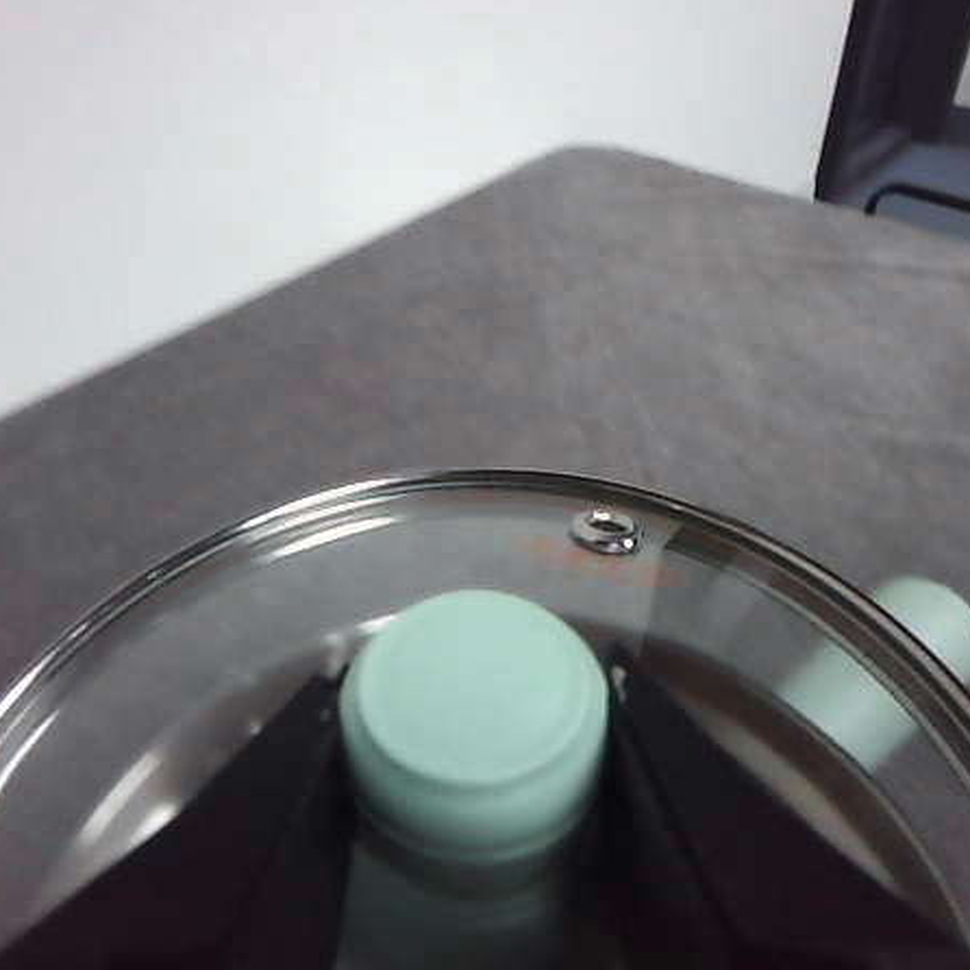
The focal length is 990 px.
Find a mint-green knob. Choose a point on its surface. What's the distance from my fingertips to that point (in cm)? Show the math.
Where the fingertips would meet: pixel (483, 686), depth: about 12.3 cm
Mint-green knob: pixel (475, 699), depth: about 10.8 cm
Ahead = object depth - fingertip depth = 10.8 - 12.3 = -1.5 cm
Right of the fingertips: about -0.1 cm
Down from the fingertips: about -0.2 cm
Straight-line distance = sqrt(ahead^2 + right^2 + down^2) = sqrt((-1.5)^2 + (-0.1)^2 + (-0.2)^2) = 1.5 cm
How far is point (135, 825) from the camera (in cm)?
15.6
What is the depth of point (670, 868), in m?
0.079
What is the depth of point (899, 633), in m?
0.164
